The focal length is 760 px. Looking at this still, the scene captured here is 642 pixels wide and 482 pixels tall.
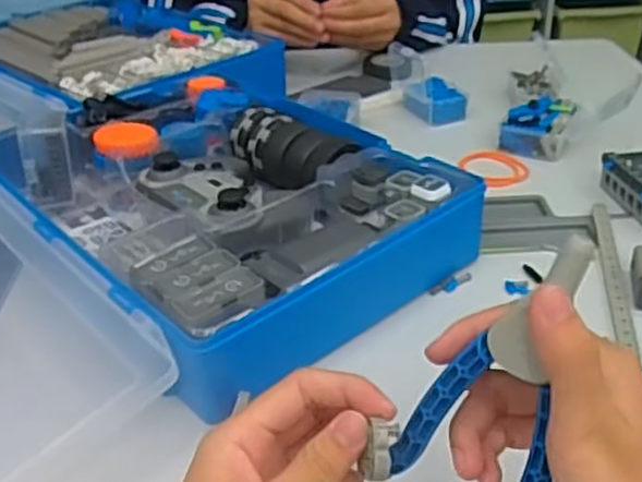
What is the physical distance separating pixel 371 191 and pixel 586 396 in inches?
12.47

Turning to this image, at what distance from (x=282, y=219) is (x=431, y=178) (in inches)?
4.52

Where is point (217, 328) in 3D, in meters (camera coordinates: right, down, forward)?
(-0.059, 0.050, 0.439)

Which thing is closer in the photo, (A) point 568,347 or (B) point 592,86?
(A) point 568,347

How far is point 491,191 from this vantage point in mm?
684

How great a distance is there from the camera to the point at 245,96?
713 mm

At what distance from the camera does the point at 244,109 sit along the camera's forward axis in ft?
2.284

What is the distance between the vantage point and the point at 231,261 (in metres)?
0.483

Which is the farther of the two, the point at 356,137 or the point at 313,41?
the point at 313,41

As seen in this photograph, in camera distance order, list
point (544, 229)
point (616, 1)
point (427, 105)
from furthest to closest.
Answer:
1. point (616, 1)
2. point (427, 105)
3. point (544, 229)

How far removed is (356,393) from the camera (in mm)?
309

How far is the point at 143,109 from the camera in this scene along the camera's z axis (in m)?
0.713

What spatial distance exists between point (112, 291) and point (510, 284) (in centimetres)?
28.2

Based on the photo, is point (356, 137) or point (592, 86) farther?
point (592, 86)

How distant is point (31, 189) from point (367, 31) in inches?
17.18

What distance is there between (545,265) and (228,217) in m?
0.242

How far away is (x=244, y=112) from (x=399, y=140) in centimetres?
20.3

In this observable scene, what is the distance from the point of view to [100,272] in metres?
0.484

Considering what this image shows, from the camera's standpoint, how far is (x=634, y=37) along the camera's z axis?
7.292 feet

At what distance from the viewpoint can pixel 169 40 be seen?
878 millimetres

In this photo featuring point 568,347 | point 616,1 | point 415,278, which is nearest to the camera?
point 568,347

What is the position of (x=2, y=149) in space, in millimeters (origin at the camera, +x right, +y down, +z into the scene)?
(-271, -78, 656)

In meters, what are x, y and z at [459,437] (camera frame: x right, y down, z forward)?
(0.059, 0.084, 0.323)
